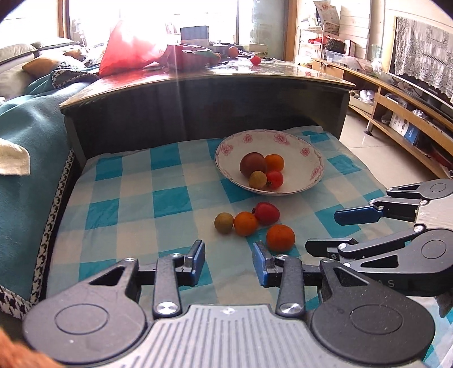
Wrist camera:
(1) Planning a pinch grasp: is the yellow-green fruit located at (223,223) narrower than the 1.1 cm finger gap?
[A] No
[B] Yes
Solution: A
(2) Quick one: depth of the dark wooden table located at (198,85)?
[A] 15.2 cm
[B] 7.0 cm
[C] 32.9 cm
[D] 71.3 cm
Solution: C
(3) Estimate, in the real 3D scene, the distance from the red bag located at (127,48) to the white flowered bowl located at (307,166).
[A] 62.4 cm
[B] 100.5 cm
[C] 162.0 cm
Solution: A
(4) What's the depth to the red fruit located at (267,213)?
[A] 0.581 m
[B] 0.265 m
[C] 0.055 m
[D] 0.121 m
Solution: B
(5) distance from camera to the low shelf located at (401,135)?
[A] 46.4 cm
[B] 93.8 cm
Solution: B
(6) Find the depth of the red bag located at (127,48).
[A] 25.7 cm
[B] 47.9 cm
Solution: B
